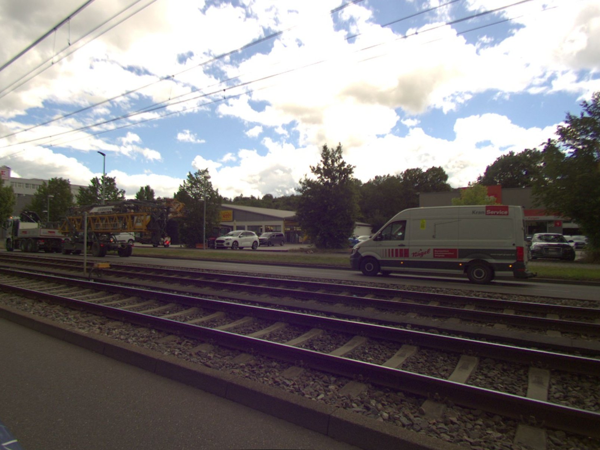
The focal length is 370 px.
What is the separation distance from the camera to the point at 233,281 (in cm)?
1104

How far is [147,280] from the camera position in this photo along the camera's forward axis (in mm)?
10964

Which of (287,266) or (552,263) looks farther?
(287,266)

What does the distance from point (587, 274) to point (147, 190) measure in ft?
217

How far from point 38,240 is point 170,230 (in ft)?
49.6

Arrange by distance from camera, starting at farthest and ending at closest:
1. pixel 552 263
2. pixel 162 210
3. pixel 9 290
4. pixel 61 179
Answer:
pixel 61 179 > pixel 162 210 > pixel 552 263 > pixel 9 290

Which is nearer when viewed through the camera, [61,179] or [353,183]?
[353,183]

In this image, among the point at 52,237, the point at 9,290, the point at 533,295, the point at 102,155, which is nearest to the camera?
the point at 9,290

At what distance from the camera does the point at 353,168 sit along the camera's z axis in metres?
26.7

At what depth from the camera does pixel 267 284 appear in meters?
10.4

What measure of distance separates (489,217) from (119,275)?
12.0 meters

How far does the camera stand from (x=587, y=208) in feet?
61.2

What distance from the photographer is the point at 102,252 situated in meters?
24.0

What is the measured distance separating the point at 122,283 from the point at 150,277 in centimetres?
137

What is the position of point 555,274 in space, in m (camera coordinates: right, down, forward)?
(7.29, 1.37, 11.23)

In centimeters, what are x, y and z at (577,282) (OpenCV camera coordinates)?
(935, 188, 1329)

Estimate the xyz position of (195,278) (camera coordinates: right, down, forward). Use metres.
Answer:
(-3.43, 1.68, 12.03)

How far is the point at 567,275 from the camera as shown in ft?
45.2

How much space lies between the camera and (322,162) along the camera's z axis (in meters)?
26.4

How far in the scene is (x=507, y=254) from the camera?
11840mm

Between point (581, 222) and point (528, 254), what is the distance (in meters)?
10.9

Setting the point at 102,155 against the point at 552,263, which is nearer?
the point at 552,263

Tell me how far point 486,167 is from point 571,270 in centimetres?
7121
